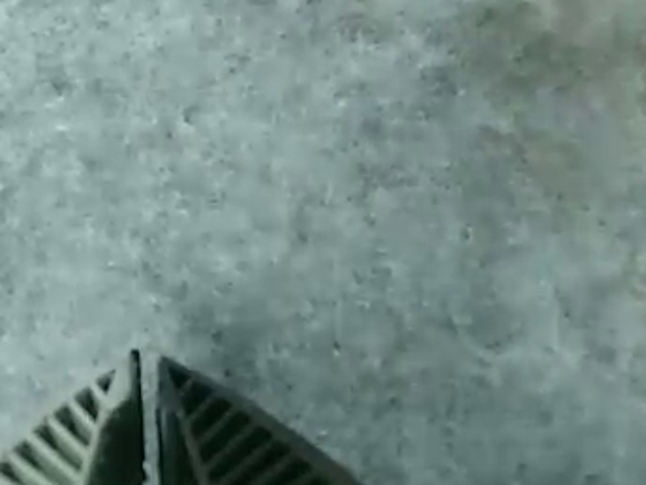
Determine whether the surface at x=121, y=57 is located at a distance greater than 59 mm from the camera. yes
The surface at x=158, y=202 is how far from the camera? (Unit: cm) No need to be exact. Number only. 14
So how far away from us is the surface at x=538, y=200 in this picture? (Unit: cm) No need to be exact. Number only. 14
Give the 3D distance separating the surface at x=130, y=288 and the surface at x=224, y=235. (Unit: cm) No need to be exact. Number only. 2
